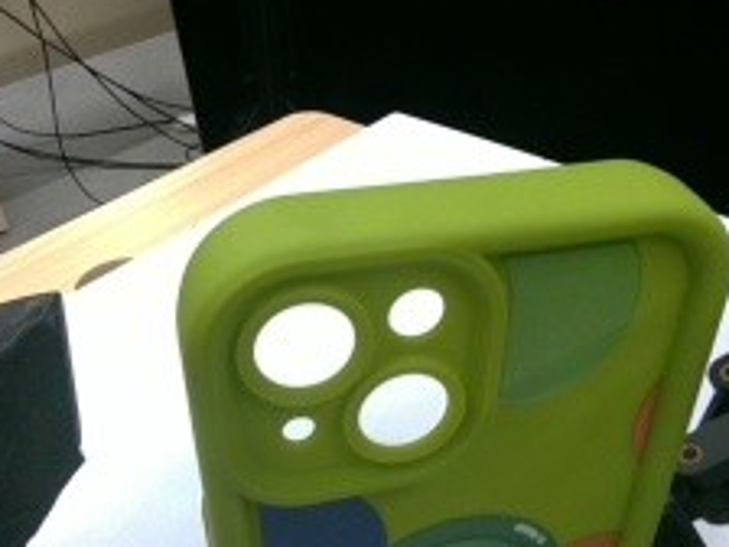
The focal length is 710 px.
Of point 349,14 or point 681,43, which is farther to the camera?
point 349,14

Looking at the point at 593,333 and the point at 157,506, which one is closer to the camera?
the point at 593,333

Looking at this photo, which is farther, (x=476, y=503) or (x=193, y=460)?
(x=193, y=460)

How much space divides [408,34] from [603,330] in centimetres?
121.1

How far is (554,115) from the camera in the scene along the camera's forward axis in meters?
1.12

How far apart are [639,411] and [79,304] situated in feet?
1.04

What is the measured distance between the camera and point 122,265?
1.396 ft

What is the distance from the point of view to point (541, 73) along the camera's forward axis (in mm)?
1099

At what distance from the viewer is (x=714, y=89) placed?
3.069 ft

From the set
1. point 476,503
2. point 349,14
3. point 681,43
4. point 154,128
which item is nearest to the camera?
point 476,503

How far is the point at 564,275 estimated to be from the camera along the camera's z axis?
96 mm

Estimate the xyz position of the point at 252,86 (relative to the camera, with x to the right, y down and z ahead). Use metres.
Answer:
(-0.226, -0.377, 1.418)

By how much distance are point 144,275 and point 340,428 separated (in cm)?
30.9

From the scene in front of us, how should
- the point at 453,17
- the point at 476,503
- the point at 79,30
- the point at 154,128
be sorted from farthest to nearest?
1. the point at 154,128
2. the point at 79,30
3. the point at 453,17
4. the point at 476,503

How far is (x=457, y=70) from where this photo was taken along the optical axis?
120.2 cm

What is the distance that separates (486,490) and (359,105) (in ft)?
4.40

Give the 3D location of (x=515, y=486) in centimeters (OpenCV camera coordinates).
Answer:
(2.4, 3.4, 11.4)

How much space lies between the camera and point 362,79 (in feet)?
4.47

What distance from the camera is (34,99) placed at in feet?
7.02

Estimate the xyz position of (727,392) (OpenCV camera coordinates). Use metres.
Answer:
(0.081, 0.026, 0.158)

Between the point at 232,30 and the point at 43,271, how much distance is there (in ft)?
3.40

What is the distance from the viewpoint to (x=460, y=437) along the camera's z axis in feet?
0.35
